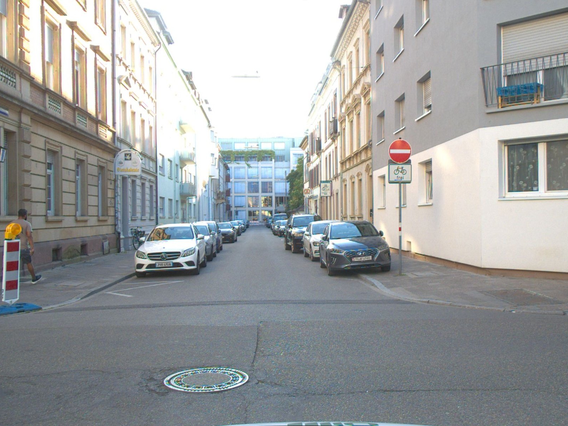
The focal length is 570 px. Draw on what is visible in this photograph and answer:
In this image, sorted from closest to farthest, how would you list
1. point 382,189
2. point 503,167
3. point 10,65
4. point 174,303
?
point 174,303
point 503,167
point 10,65
point 382,189

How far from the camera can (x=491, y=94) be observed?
13.3 meters

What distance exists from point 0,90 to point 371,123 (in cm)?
1823

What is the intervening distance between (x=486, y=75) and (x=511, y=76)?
588mm

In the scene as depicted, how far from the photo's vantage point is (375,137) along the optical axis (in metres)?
26.0

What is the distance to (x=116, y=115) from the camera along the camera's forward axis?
26.2 meters

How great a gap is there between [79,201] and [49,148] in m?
4.01

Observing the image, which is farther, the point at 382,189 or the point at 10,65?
the point at 382,189

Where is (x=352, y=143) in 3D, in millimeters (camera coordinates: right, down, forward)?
(4063, -3916, 33742)

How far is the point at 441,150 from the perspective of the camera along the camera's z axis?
54.4 feet

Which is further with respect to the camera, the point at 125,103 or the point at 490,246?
the point at 125,103

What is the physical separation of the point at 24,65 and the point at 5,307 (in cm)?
794

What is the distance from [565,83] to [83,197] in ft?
55.2

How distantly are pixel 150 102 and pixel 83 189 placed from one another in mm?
14364

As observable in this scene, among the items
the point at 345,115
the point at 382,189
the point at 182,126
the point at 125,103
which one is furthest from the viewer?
the point at 182,126

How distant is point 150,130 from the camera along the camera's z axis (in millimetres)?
35389

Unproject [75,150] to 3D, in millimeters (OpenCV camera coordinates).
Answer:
(-7357, -2103, 20483)

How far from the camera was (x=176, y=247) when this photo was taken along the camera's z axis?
16.4m

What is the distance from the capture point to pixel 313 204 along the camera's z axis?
57.4 m

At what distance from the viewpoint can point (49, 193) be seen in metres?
18.1

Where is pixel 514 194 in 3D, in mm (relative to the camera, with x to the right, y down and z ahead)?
(5457, -410, 13375)

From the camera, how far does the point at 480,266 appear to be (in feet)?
46.0
